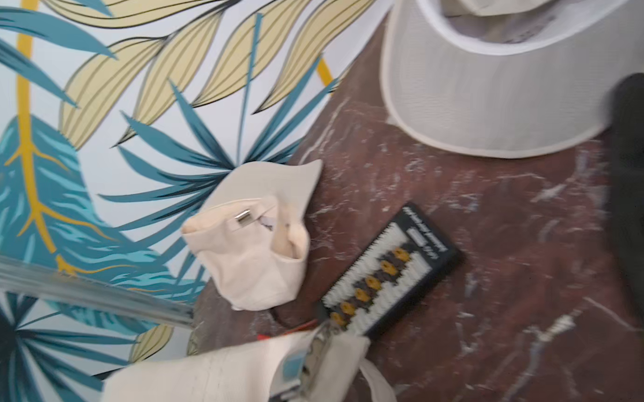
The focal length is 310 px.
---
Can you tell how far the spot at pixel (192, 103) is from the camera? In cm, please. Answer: 46.5
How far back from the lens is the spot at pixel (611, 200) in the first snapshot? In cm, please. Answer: 20.6
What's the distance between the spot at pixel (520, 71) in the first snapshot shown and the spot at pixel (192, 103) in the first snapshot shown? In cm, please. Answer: 40.4
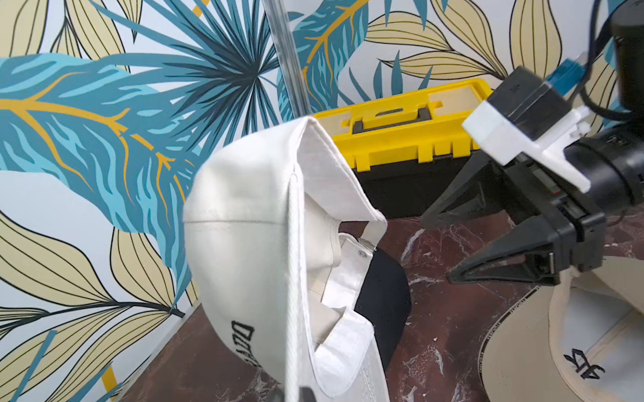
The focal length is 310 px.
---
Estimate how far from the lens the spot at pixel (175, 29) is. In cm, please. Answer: 54.6
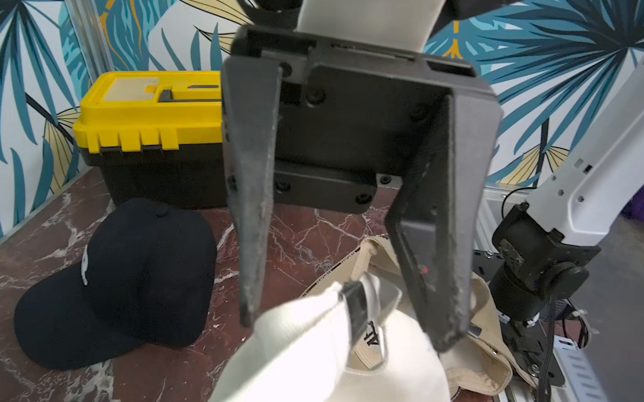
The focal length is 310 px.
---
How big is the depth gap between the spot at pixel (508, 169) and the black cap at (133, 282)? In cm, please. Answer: 39.0
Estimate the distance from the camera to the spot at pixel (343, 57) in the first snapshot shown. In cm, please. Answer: 52.2
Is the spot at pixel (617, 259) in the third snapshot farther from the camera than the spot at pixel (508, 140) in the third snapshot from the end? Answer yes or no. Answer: yes
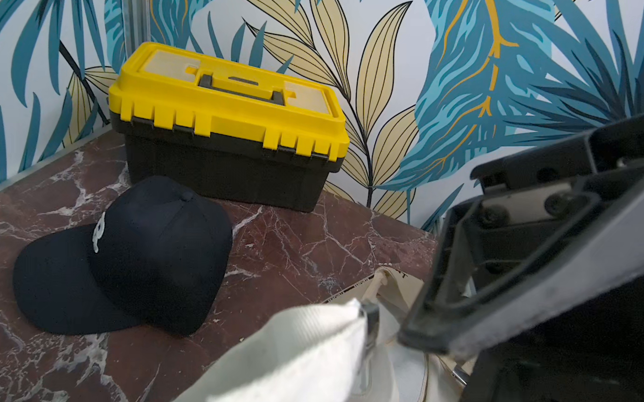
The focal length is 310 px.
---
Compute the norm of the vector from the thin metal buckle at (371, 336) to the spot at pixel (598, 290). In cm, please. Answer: 5.6
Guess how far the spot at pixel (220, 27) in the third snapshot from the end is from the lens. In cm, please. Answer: 63.3
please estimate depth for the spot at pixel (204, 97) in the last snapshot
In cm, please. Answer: 44.0
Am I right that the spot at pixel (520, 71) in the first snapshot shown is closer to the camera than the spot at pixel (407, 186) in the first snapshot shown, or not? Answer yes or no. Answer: yes
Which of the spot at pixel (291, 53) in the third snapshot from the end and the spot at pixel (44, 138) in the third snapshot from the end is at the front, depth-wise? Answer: spot at pixel (44, 138) in the third snapshot from the end
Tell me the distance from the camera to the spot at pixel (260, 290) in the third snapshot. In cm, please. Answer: 8.4
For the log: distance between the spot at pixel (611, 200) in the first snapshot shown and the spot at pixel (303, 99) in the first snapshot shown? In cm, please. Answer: 41.2
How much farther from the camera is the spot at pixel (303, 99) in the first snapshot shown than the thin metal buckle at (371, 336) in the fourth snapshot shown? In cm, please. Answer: 43.2
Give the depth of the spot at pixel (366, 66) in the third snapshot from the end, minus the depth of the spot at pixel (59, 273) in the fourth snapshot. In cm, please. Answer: 40.4
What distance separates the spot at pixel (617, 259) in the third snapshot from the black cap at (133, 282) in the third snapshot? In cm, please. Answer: 74.0
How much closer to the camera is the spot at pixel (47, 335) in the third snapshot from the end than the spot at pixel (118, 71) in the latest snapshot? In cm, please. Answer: 24.3
